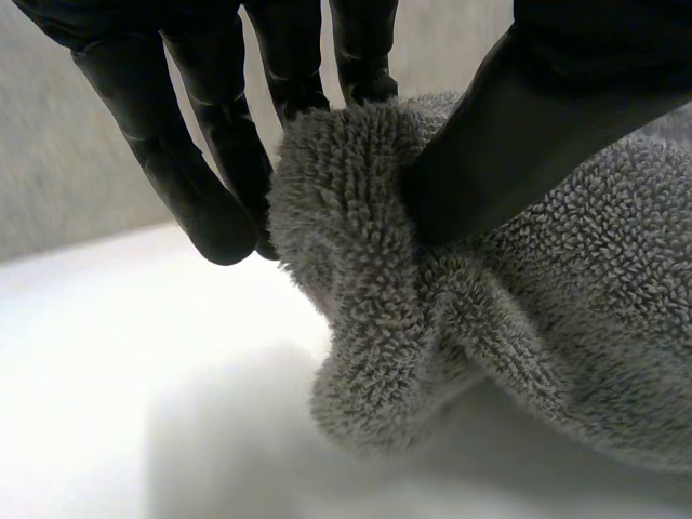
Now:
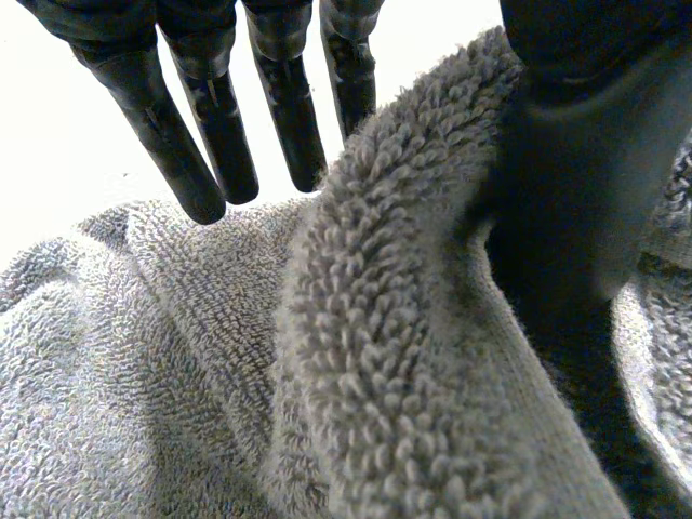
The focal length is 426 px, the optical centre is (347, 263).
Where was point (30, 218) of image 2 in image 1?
out of view
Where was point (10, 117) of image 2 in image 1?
out of view
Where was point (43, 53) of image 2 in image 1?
out of view
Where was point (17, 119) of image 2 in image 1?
out of view
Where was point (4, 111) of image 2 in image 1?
out of view
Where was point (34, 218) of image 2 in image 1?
out of view
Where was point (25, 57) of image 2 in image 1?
out of view
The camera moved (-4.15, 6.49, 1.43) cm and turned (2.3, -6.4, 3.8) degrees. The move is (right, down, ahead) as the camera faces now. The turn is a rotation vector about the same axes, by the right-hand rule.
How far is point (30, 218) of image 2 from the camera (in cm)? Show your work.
Same point in image 1: out of view, so can't triangulate
Depth ≈ 57.8 cm
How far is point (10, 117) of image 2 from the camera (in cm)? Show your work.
Same point in image 1: out of view, so can't triangulate
Depth ≈ 54.3 cm
